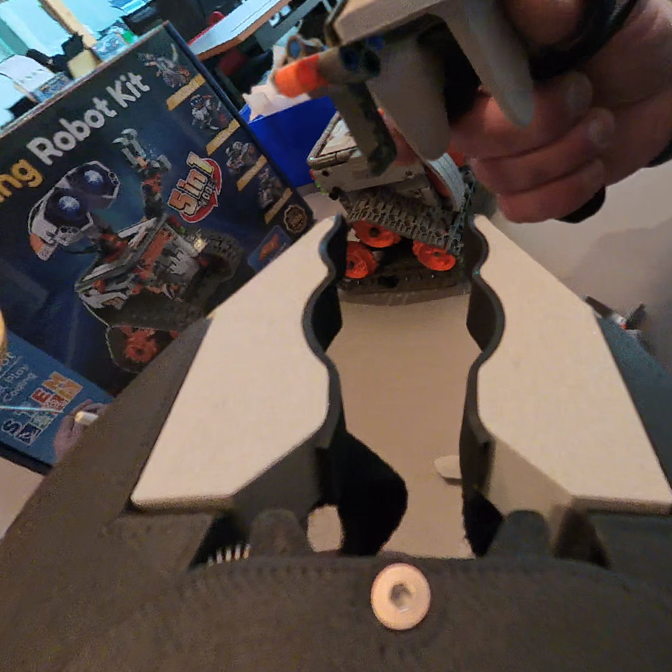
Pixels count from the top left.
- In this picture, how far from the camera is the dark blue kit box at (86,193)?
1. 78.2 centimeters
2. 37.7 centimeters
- 2
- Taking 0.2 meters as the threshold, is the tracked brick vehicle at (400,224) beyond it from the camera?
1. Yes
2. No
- 1
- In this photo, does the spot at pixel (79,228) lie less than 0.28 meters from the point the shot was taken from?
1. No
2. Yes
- 1
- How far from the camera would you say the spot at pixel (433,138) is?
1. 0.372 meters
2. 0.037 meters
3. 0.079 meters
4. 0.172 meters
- 4
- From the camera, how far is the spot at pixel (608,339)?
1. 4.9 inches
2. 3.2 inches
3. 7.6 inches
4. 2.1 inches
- 2
